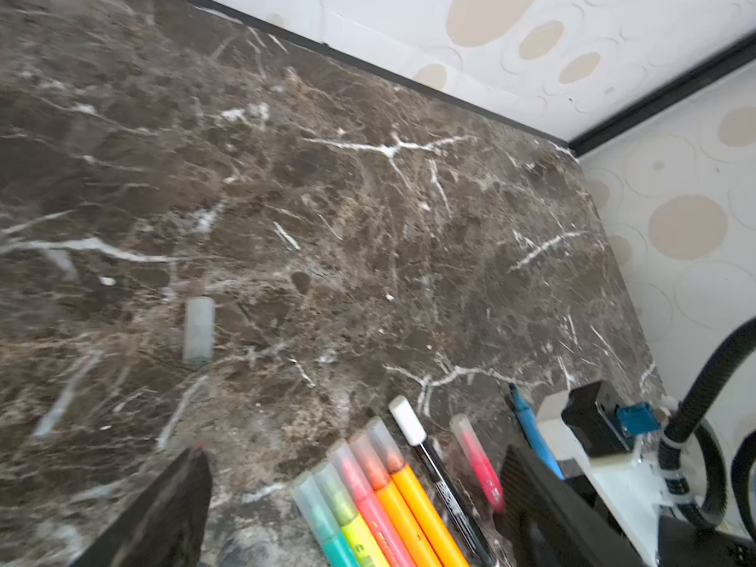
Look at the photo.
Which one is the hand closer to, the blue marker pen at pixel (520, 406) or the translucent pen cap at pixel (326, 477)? the translucent pen cap
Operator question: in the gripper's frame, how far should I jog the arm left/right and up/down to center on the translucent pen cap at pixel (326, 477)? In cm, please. left by 1.9 centimeters; down by 13.2 centimeters
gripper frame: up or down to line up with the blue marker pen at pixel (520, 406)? down
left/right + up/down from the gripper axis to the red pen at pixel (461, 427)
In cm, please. right by 9.1 centimeters; down by 17.7 centimeters
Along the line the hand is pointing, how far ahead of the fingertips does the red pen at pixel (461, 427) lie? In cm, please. 16.0 centimeters
